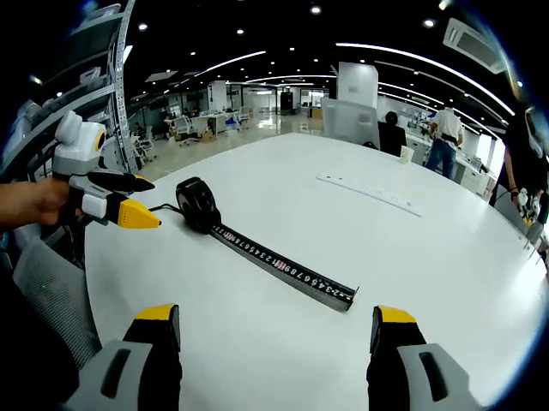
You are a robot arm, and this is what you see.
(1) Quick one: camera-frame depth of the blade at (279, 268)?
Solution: 226 millimeters
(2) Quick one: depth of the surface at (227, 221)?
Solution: 320 millimeters
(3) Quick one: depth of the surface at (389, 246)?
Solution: 261 millimeters
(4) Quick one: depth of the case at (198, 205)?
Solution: 269 millimeters
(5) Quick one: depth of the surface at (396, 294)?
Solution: 190 millimeters
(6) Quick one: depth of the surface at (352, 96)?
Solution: 4150 millimeters
